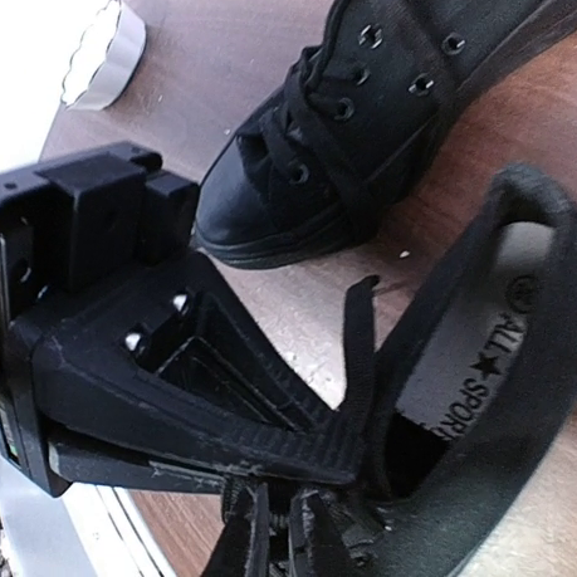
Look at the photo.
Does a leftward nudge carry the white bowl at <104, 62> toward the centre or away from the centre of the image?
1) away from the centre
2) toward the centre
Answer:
1)
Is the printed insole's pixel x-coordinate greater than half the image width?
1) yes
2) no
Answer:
1)
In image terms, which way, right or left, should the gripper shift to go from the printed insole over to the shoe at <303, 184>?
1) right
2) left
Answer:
2)
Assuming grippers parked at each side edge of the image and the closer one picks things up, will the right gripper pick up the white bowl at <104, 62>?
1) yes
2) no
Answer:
2)
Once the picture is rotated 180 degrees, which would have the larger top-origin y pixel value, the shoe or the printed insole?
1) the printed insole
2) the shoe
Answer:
2)
